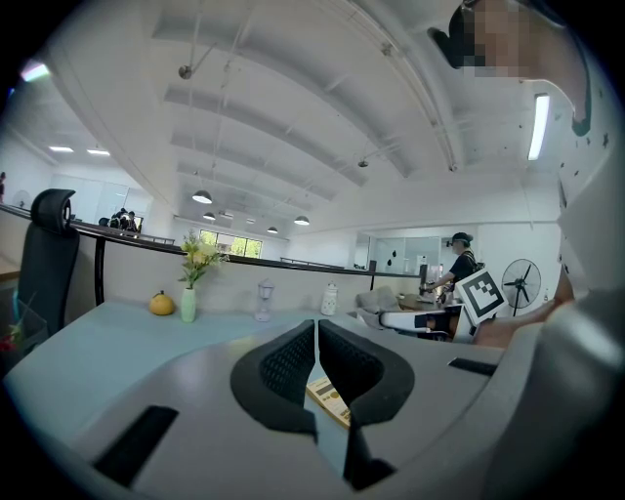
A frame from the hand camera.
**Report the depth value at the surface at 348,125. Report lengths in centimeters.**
225.5 centimeters

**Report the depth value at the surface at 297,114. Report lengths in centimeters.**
221.8 centimeters

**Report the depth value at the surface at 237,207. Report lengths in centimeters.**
519.4 centimeters

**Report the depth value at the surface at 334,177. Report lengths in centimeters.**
411.5 centimeters

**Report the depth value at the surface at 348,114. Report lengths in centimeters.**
195.1 centimeters

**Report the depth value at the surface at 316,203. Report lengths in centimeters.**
572.7 centimeters

